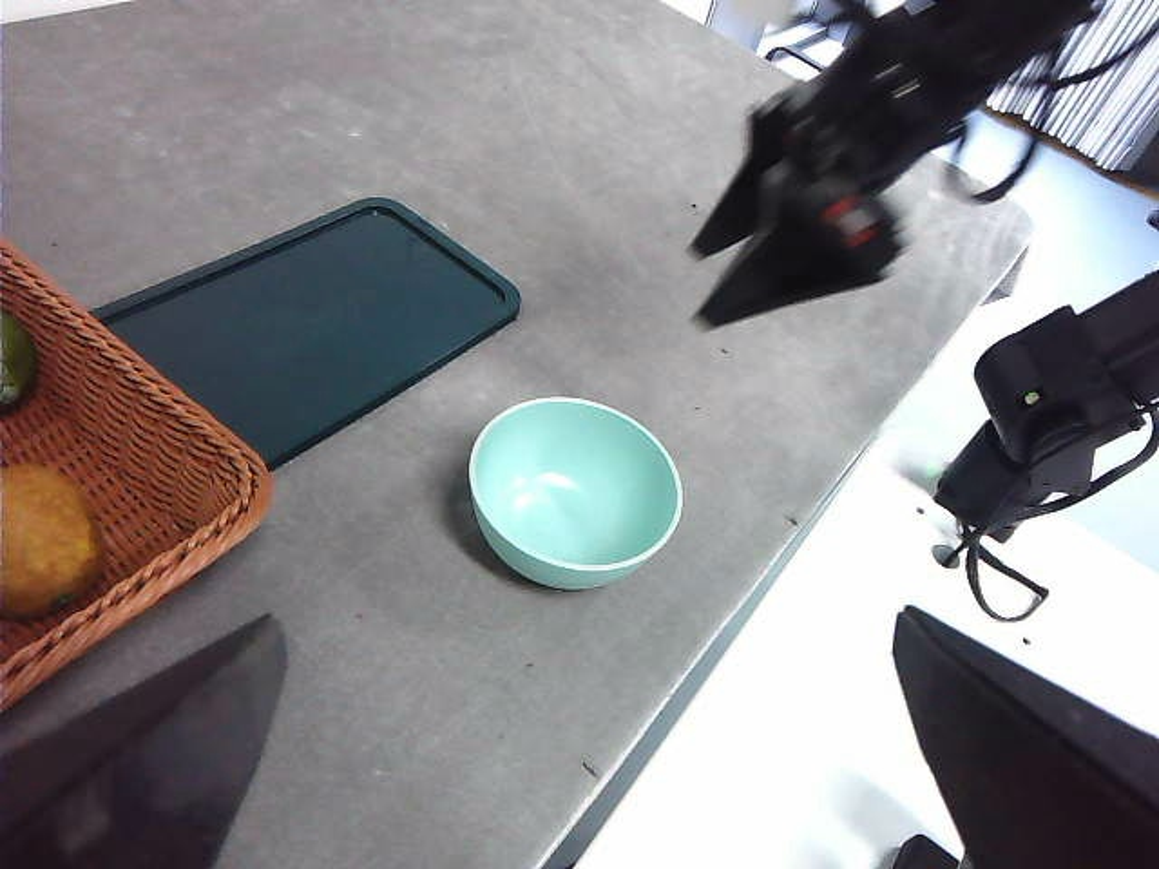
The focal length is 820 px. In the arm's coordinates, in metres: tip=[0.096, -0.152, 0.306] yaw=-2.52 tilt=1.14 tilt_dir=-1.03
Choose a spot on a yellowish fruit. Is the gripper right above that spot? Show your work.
Yellowish fruit: pixel (15, 361)
Spot straight below the gripper: below the image
Gap right in the image: about -0.262 m
Gap up in the image: about 0.261 m
Image right, in the arm's axes = (cos(yaw), sin(yaw)) = (cos(-2.52), sin(-2.52)) = (-0.813, -0.582)
Image up, in the arm's axes = (-sin(yaw), cos(yaw)) = (0.582, -0.813)
Move = gap right * image right + gap up * image up = -0.262 * (-0.813, -0.582) + 0.261 * (0.582, -0.813) = (0.365, -0.060) m
Goal = tip + move = (0.096, -0.152) + (0.365, -0.060) = (0.461, -0.212) m
Length of the move = sqrt(0.365^2 + (-0.060)^2) = 0.370 m
Lined up (within 0.02 m)? 0.370 >= 0.02, so no
